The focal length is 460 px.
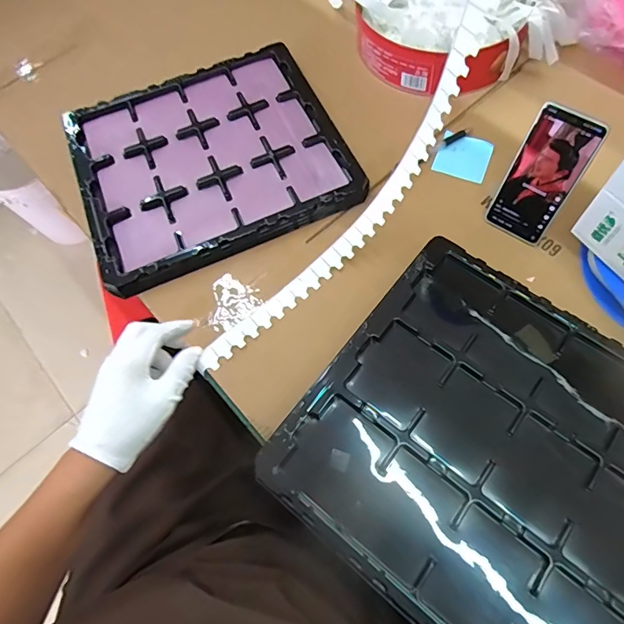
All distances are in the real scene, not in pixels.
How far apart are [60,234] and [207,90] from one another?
103.7 cm

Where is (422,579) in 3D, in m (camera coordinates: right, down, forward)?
(0.099, 0.238, 0.420)

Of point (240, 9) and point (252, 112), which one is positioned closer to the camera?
point (252, 112)

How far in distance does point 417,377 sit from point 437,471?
96 millimetres

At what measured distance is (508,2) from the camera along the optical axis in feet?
2.252

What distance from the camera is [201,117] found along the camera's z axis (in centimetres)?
70.8

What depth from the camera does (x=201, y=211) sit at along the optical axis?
642 millimetres

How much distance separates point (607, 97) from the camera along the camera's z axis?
690 mm

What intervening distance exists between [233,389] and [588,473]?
1.267 feet

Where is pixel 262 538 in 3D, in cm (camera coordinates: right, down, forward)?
(-5.0, 23.5, 49.8)

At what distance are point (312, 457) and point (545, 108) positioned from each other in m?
0.468

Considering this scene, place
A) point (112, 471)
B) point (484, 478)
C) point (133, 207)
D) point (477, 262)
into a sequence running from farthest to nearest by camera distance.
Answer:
point (133, 207) > point (477, 262) > point (484, 478) > point (112, 471)

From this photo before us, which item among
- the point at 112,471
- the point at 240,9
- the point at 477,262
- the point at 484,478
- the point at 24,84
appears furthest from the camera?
the point at 240,9

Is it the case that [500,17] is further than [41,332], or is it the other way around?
[41,332]

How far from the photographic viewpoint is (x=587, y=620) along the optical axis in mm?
395

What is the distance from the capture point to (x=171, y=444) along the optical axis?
1.931 feet

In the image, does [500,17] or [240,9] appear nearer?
[500,17]

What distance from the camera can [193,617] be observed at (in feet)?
1.024

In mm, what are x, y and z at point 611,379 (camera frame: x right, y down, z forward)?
(313, 71, 467)

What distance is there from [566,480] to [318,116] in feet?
1.876

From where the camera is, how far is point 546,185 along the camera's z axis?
1.780 ft

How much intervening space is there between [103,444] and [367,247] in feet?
1.200

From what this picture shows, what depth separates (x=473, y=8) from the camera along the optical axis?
384mm
